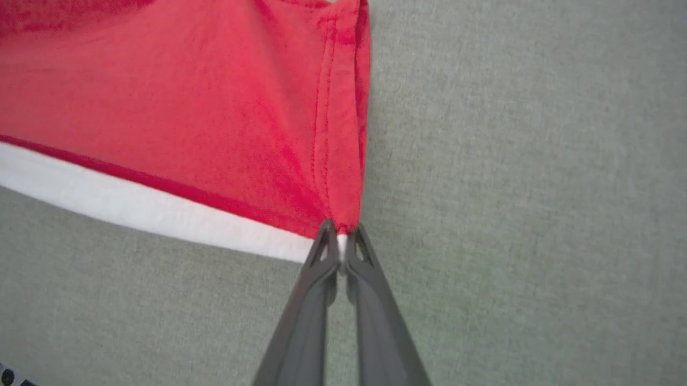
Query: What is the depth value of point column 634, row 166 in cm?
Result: 13.1
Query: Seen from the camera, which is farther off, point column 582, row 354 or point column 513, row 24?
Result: point column 513, row 24
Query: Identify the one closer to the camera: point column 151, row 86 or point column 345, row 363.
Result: point column 345, row 363
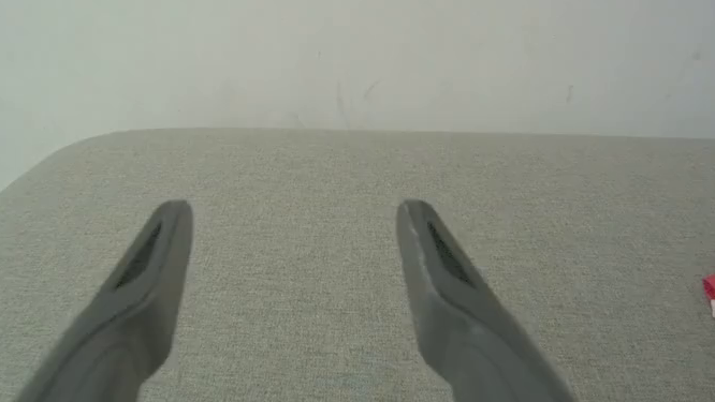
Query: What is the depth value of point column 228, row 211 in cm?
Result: 36.3
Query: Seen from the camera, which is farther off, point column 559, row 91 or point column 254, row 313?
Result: point column 559, row 91
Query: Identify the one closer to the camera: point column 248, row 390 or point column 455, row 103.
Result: point column 248, row 390
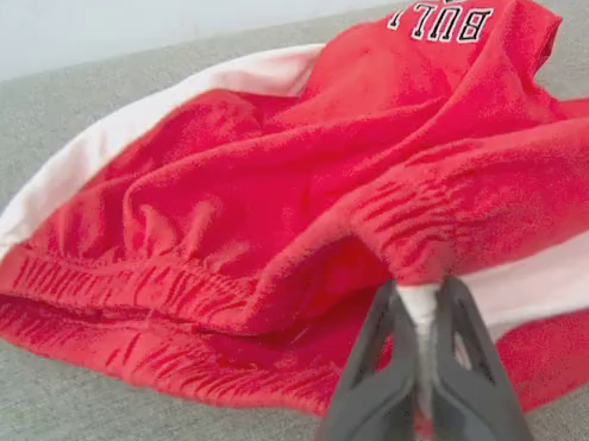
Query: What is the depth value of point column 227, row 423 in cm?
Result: 19.2
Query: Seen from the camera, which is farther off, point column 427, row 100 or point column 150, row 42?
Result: point column 150, row 42
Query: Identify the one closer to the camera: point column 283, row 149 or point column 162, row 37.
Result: point column 283, row 149
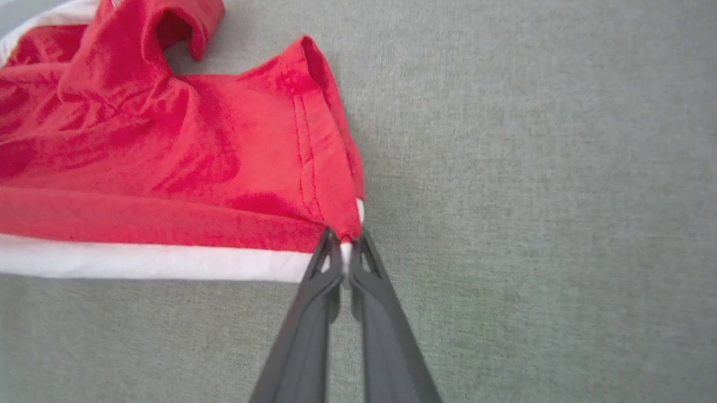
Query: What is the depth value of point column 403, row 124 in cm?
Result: 16.4
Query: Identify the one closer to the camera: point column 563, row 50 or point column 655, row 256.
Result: point column 655, row 256
